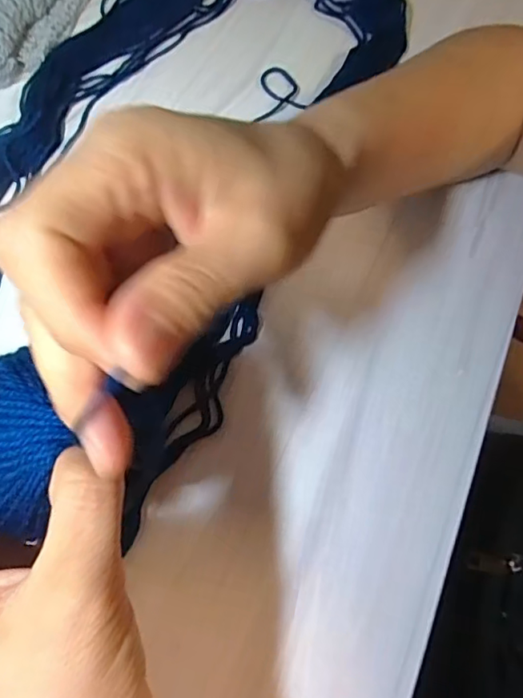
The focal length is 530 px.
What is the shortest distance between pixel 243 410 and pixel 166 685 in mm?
121

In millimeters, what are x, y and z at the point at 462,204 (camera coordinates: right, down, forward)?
(129, -93, 343)

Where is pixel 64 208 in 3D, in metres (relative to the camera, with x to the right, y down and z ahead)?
(-0.043, -0.030, 0.111)

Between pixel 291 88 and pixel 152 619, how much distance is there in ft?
1.091

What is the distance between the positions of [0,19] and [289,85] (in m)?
0.198

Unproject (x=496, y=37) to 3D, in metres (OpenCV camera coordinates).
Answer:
(0.124, -0.165, 0.283)

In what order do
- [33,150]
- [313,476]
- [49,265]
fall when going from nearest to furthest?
[49,265]
[313,476]
[33,150]

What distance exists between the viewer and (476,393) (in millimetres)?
279

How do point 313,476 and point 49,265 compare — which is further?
point 313,476

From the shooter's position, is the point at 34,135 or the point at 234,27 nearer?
the point at 34,135

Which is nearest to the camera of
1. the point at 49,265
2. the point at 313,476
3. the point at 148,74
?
the point at 49,265

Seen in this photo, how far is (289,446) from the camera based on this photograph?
26.0 cm

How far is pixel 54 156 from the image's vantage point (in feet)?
1.077

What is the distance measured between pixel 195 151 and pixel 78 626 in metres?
0.119

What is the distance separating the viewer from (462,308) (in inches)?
12.09

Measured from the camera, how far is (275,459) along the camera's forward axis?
25.8cm

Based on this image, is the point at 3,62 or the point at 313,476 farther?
the point at 3,62

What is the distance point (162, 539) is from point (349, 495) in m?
0.090

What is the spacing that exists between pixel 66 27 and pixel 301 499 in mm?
372

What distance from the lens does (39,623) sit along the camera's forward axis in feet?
0.411

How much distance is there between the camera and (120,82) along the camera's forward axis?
36.6cm

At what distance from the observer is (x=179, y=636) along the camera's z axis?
221mm

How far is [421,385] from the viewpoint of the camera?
28.2cm
